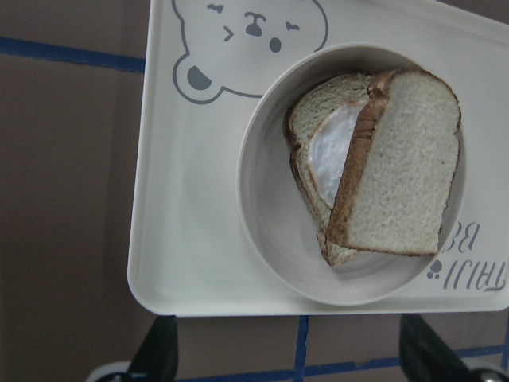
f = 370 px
The longest side of the bread at [403, 151] is approximately 12 centimetres.
